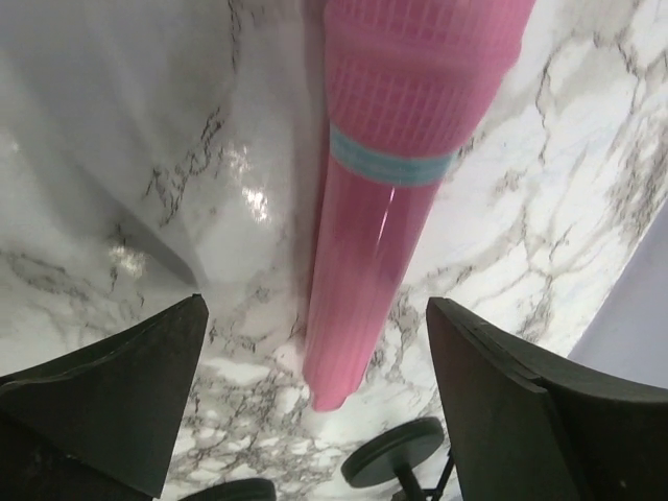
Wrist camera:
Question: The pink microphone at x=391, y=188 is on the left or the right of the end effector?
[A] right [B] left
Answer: A

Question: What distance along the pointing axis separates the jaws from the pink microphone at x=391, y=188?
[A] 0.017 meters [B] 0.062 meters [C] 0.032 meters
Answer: A

